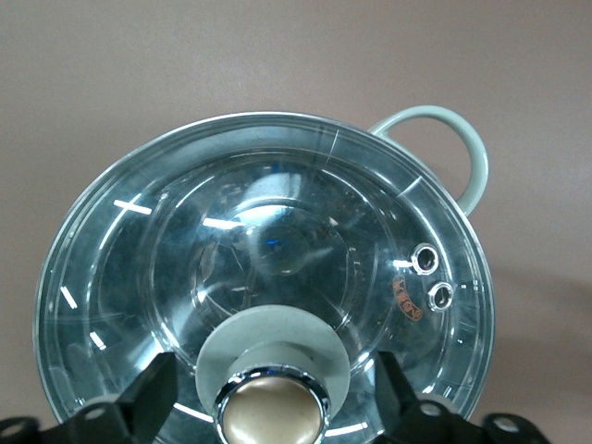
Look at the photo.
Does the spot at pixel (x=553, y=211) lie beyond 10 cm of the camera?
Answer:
yes
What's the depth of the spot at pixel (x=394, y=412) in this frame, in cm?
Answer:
12 cm
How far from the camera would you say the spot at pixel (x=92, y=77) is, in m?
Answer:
0.27 m
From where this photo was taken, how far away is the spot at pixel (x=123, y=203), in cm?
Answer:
18 cm
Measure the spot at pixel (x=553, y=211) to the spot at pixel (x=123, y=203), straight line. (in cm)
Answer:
34 cm
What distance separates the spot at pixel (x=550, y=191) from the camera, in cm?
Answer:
31 cm
